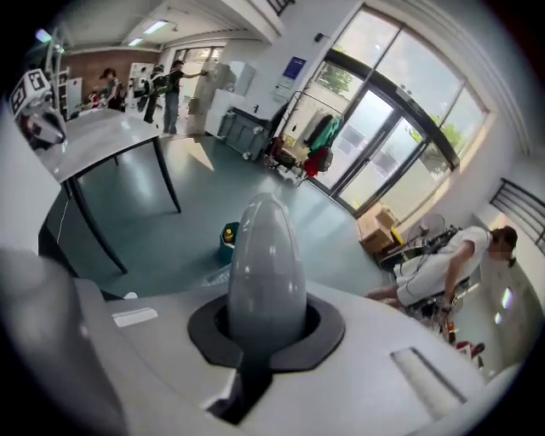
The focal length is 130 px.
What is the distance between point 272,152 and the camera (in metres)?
2.167

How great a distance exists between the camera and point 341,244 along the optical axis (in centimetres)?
179.9

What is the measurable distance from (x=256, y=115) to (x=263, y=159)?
933 mm

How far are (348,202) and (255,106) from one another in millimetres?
2856

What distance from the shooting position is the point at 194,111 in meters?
2.292

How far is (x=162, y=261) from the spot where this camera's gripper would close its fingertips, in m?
1.037

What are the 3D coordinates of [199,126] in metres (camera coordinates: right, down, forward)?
(-1.720, -2.060, 2.422)

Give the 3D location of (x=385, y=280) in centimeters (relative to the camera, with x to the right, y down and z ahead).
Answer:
(200.5, 118.6, 171.0)

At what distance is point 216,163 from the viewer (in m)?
1.772

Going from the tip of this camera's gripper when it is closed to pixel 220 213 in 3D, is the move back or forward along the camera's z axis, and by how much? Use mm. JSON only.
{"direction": "forward", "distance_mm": 1131}

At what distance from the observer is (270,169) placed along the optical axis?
2402 mm

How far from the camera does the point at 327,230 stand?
1.881 m

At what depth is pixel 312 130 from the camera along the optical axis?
6.001 feet

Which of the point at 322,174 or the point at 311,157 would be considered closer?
the point at 311,157

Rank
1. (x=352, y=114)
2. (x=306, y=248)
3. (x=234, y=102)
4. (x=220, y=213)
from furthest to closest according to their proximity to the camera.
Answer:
(x=234, y=102) > (x=352, y=114) > (x=306, y=248) > (x=220, y=213)

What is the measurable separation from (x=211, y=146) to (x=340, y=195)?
110.39 inches

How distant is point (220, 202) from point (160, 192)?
642mm

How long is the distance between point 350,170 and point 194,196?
2723mm

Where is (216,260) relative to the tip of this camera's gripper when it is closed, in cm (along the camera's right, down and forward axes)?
(-43.5, 30.6, 82.1)

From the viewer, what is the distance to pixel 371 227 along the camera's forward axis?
200.8 cm

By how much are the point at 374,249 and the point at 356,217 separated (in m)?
0.871

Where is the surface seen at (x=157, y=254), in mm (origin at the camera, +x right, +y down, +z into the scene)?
(-841, 291, 730)

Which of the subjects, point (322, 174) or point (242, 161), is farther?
point (322, 174)

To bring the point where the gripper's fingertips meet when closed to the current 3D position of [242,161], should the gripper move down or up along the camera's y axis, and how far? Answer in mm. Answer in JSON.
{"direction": "up", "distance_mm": 995}

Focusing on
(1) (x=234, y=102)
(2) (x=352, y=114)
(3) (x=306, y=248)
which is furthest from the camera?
(1) (x=234, y=102)

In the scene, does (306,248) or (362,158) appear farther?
(362,158)

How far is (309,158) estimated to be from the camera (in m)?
2.181
